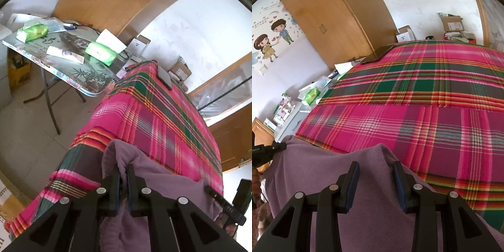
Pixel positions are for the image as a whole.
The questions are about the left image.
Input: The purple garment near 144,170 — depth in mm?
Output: 138
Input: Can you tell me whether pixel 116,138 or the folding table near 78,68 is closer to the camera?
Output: pixel 116,138
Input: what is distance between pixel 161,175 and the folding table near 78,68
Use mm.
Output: 406
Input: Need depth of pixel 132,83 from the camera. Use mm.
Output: 254
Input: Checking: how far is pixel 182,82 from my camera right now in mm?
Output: 1117
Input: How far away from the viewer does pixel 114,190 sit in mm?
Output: 77
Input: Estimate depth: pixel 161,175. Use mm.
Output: 147
